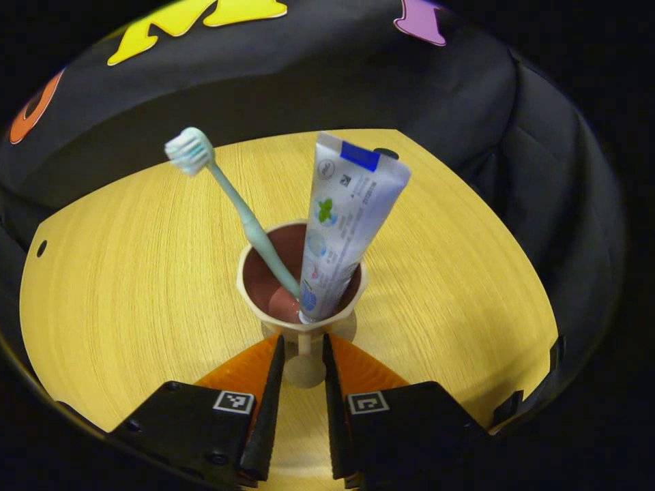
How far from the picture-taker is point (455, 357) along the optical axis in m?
0.195

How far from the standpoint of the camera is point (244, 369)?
3.32 inches

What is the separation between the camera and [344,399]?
0.066m

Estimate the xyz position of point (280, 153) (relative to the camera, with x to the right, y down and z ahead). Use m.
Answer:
(-0.087, -0.203, 0.377)

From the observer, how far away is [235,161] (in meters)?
0.352

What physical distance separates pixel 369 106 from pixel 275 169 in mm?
282

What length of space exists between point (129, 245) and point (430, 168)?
583 mm

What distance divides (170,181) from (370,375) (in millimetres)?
442

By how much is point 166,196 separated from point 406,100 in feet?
1.853

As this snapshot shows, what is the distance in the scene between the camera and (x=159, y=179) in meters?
0.317

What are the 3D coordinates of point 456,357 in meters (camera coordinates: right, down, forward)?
(0.158, 0.148, 0.195)

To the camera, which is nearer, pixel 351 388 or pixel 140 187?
pixel 351 388

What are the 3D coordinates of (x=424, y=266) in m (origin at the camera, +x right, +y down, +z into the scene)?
(0.125, 0.029, 0.261)

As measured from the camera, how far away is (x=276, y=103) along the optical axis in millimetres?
334

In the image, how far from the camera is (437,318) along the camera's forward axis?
0.221 metres

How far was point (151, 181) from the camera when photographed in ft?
1.022

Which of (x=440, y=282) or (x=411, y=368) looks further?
(x=440, y=282)

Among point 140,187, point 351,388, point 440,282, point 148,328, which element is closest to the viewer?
point 351,388

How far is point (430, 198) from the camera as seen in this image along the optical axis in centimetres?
34.2

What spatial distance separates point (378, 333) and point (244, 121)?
0.463m

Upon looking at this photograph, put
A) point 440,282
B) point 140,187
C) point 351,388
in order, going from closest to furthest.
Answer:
point 351,388 → point 440,282 → point 140,187

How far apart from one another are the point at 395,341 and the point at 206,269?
23.5 centimetres

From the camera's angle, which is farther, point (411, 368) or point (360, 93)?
point (360, 93)
